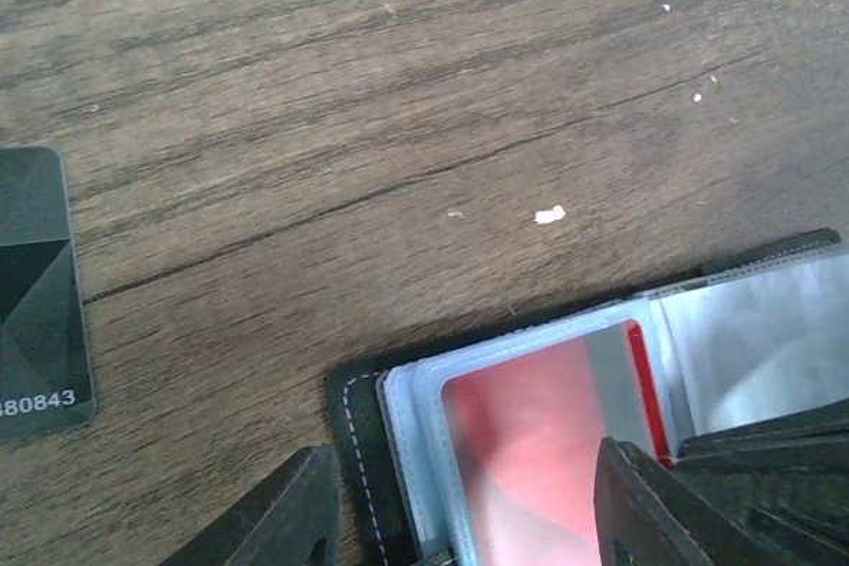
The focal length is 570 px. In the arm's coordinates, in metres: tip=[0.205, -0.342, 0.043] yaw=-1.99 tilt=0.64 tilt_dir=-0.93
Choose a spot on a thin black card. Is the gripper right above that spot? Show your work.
Thin black card: pixel (36, 296)
Going straight down, the gripper lands at: (437, 456)
Offset right in the image ~ -0.074 m
Offset up in the image ~ 0.032 m
Image right, in the arm's axes = (cos(yaw), sin(yaw)) = (cos(-1.99), sin(-1.99)) = (-0.407, -0.913)
Image up, in the arm's axes = (-sin(yaw), cos(yaw)) = (0.913, -0.407)
Move = offset right * image right + offset up * image up = -0.074 * (-0.407, -0.913) + 0.032 * (0.913, -0.407) = (0.059, 0.055) m
Target = tip + move = (0.205, -0.342) + (0.059, 0.055) = (0.264, -0.287) m
Length of the move = sqrt(0.059**2 + 0.055**2) = 0.081 m
Lined up (within 0.02 m)? 0.081 >= 0.02, so no
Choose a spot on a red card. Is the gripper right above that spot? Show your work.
Red card: pixel (539, 454)
Going straight down, the gripper lands at: (437, 456)
Offset right in the image ~ 0.023 m
Offset up in the image ~ -0.002 m
Image right, in the arm's axes = (cos(yaw), sin(yaw)) = (cos(-1.99), sin(-1.99)) = (-0.407, -0.913)
Image up, in the arm's axes = (-sin(yaw), cos(yaw)) = (0.913, -0.407)
Move = offset right * image right + offset up * image up = 0.023 * (-0.407, -0.913) + (-0.002) * (0.913, -0.407) = (-0.011, -0.020) m
Target = tip + move = (0.205, -0.342) + (-0.011, -0.020) = (0.194, -0.362) m
Length of the move = sqrt((-0.011)**2 + (-0.020)**2) = 0.023 m
Lined up (within 0.02 m)? 0.023 >= 0.02, so no
